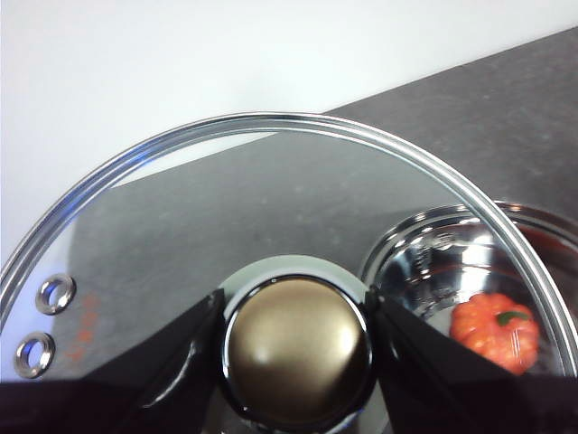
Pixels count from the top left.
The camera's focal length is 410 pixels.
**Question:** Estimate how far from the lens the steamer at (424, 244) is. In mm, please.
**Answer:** 433 millimetres.

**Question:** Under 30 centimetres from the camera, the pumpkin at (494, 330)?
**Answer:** Nope.

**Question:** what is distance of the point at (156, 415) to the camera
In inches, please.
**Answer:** 3.2 inches.

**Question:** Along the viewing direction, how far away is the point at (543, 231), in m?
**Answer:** 0.411 metres.

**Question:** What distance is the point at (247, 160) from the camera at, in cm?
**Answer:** 83.2 centimetres.

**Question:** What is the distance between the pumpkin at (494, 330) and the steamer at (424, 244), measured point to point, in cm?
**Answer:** 10.5 centimetres.

